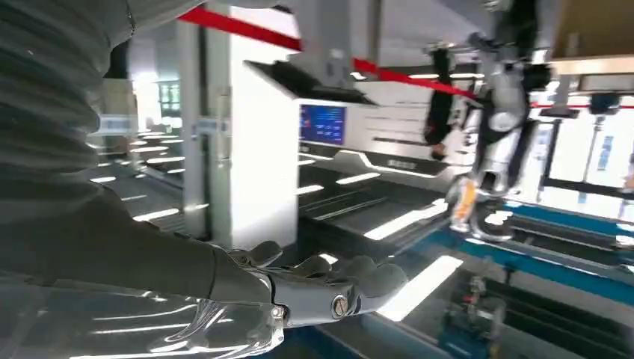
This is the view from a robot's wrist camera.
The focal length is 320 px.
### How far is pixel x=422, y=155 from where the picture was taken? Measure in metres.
around 7.39 m

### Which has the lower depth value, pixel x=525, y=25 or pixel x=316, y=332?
pixel x=525, y=25

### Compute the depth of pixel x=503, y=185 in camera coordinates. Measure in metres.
around 1.49 m

